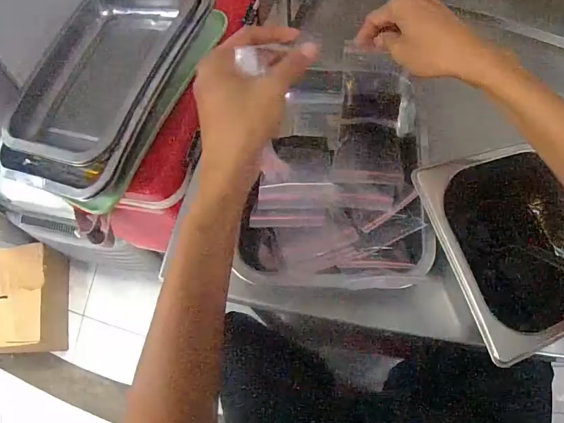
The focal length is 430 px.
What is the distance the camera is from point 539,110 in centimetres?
25.0

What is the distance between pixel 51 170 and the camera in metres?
0.454

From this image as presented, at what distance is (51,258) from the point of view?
127.9 cm

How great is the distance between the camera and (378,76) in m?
0.423

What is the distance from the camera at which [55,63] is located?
18.91 inches

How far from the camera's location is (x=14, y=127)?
45.7 cm

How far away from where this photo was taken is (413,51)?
1.018 feet
